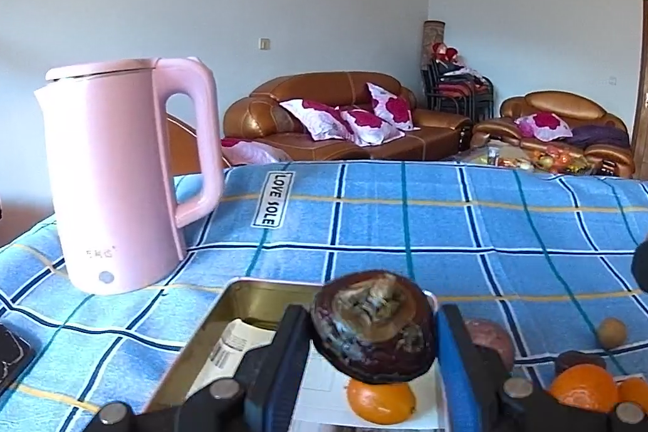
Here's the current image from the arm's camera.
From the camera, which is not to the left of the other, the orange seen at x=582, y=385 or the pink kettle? the orange
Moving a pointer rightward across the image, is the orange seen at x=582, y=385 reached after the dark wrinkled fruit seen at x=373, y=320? yes
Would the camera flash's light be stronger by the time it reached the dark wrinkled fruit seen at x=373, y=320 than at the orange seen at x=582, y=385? yes
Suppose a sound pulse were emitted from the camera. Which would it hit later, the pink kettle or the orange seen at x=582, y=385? the pink kettle
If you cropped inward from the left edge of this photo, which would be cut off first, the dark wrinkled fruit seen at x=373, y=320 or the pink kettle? the pink kettle
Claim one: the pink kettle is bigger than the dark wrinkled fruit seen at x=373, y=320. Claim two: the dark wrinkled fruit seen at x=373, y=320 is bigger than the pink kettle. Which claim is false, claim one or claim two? claim two
